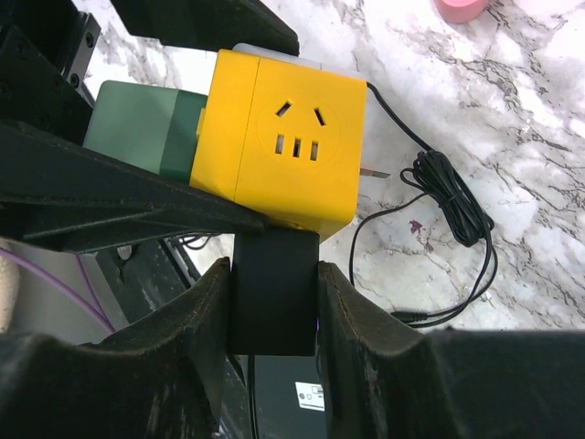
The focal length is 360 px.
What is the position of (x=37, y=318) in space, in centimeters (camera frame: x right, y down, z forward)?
(-44.9, 16.9, 61.8)

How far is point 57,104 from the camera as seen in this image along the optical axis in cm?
12.6

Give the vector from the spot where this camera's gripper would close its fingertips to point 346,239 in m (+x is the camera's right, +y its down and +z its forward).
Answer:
(0.046, -0.006, 0.131)

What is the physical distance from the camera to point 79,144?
142 mm

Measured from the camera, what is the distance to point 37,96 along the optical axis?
11.7 centimetres

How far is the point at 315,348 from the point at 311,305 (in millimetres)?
17

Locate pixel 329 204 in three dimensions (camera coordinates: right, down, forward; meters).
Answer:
(0.012, -0.006, 0.124)

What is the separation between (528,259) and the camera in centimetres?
21.6

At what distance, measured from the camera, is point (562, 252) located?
0.676 feet

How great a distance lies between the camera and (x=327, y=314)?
0.11m

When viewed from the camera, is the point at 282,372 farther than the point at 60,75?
Yes

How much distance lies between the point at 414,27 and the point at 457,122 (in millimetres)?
70

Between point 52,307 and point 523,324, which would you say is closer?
point 523,324

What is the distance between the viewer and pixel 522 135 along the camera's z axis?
0.690 ft

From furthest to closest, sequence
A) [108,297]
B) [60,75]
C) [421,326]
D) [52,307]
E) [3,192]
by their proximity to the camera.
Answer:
[52,307], [108,297], [421,326], [60,75], [3,192]

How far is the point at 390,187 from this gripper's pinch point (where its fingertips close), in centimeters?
13.8

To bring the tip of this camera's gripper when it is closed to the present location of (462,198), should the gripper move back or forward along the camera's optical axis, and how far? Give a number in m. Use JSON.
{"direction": "forward", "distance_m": 0.072}

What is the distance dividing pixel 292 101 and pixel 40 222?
0.09m

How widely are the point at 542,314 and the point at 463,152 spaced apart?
0.11m

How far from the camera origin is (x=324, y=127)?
13.0 cm

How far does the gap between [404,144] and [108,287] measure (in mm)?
423

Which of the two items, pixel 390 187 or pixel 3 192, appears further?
pixel 390 187

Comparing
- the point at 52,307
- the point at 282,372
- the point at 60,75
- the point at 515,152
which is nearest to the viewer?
the point at 60,75

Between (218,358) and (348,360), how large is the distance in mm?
51

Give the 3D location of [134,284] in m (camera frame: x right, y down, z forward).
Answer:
(-0.199, 0.078, 0.441)

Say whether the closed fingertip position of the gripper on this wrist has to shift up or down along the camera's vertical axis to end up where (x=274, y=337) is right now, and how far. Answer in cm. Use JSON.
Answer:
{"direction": "down", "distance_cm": 2.4}

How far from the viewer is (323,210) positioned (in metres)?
0.12
